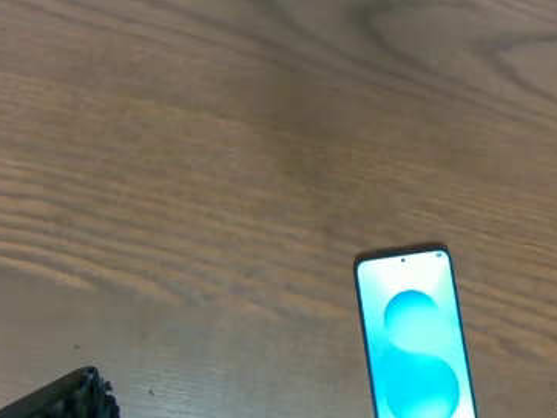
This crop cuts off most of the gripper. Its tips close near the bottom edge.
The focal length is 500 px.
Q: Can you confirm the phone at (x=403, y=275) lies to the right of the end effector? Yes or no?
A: Yes
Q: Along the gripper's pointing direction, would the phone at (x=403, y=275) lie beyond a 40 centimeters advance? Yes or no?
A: No
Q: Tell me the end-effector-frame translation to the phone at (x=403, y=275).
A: Right 4.5 centimeters, down 12.5 centimeters and forward 25.0 centimeters
